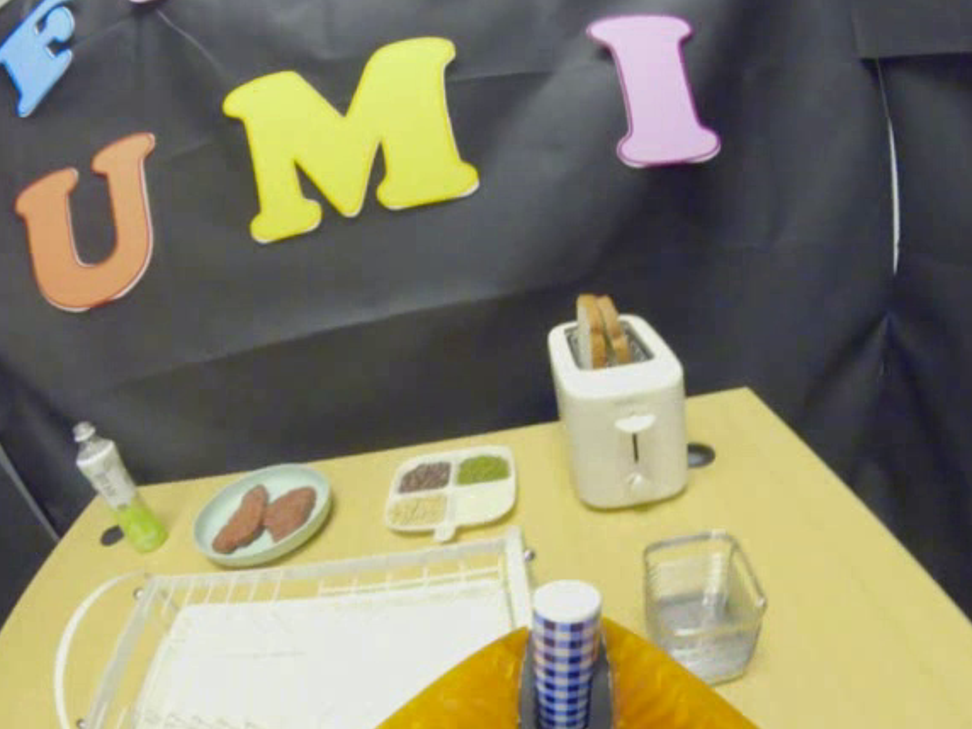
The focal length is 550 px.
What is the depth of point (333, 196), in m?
0.656
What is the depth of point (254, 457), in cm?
77.5
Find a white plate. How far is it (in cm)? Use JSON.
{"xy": [284, 476], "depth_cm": 67.6}
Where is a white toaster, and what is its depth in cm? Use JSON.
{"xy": [624, 405], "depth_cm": 51.2}
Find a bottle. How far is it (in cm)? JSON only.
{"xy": [102, 468], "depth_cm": 47.8}
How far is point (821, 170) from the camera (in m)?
0.763
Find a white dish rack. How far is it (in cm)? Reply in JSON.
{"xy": [276, 655], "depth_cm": 39.3}
